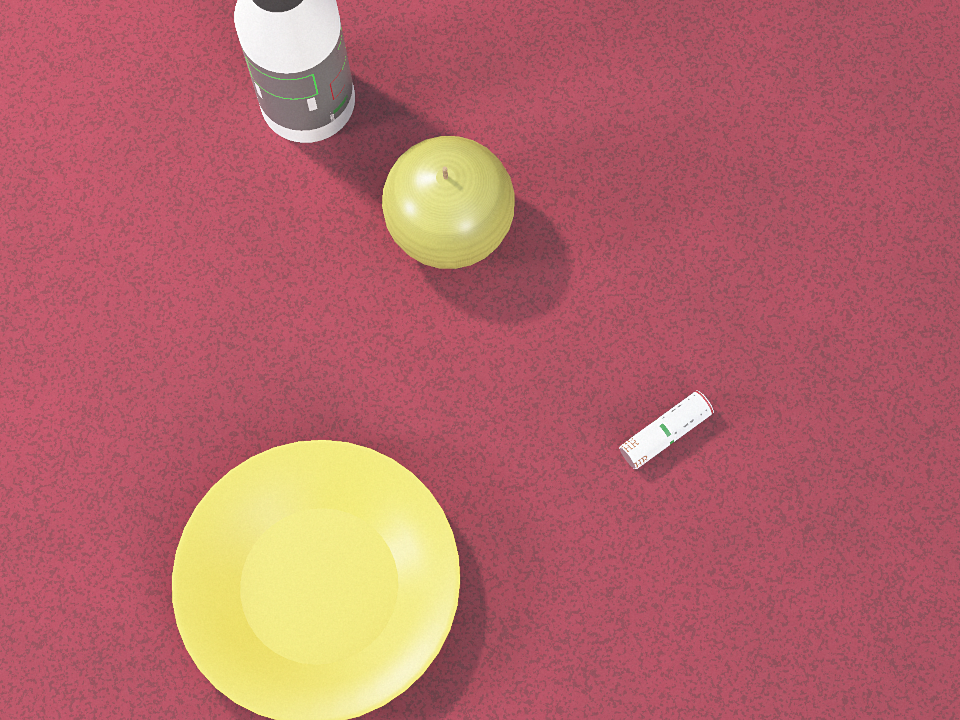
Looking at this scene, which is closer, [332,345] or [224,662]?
[224,662]

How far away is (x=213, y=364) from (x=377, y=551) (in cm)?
13.4

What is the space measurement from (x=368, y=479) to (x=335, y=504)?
0.072 feet

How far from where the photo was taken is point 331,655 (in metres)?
0.939

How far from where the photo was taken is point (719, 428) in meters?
0.975

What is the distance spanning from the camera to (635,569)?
95.3cm

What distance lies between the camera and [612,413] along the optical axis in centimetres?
97.9

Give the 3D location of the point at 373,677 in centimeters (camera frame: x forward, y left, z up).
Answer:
(92.6, 5.2, -15.4)

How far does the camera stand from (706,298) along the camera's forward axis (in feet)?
3.275

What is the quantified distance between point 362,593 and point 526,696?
0.315 feet

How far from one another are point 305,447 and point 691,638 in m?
0.214

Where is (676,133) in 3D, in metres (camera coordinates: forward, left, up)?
(1.029, -0.106, 0.122)

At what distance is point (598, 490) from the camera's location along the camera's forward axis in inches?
38.05

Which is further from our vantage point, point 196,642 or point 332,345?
point 332,345

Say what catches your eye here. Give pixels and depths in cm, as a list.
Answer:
- plate (315, 581): 95.1 cm

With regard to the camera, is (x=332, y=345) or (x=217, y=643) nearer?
(x=217, y=643)

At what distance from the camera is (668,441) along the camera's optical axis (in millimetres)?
962

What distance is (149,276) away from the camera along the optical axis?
101.2cm
